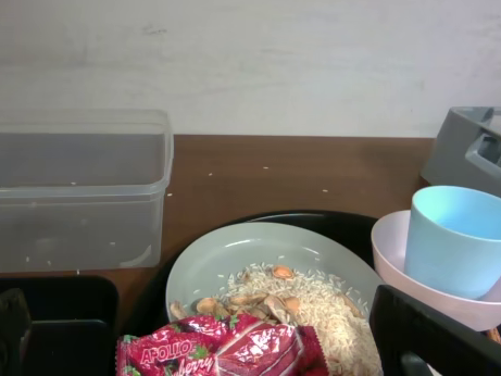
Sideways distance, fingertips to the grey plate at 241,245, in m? 0.040 m right.
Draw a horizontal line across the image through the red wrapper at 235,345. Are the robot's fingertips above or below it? Above.
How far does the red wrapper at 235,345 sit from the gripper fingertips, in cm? 16.5 cm.
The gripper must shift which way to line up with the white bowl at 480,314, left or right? Right.
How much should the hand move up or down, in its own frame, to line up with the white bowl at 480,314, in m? 0.124 m down.
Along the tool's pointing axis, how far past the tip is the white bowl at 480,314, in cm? 11.3 cm.
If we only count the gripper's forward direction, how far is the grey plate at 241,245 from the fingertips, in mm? 224 mm.
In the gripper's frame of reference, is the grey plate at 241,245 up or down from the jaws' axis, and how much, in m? 0.145 m down.
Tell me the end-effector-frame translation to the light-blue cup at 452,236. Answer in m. 0.181 m right, 0.075 m down, 0.139 m forward.
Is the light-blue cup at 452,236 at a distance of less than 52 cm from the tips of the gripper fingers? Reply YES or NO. YES.
